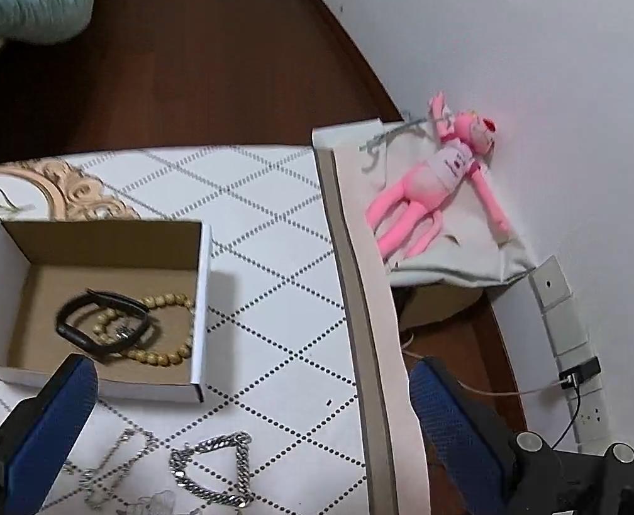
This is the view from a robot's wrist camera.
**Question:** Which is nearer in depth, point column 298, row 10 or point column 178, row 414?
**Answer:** point column 178, row 414

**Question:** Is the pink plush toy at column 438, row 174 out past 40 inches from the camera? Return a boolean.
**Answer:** False

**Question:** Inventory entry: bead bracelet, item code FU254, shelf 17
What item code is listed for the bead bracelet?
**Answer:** FU254

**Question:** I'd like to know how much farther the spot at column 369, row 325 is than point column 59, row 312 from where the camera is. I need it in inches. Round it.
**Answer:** 4

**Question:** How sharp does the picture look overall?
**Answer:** Slightly soft

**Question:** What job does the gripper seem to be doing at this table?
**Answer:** Possibly sorting jewelry into a box

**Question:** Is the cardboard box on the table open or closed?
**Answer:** Open

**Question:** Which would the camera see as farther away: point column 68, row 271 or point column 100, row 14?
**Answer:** point column 100, row 14

